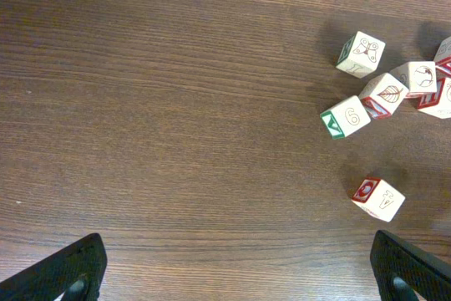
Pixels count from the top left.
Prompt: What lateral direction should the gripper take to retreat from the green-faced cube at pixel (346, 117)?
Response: Left

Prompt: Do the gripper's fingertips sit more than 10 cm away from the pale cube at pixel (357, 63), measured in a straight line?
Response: Yes

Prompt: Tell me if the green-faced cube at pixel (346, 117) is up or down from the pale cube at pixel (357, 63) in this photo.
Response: Down

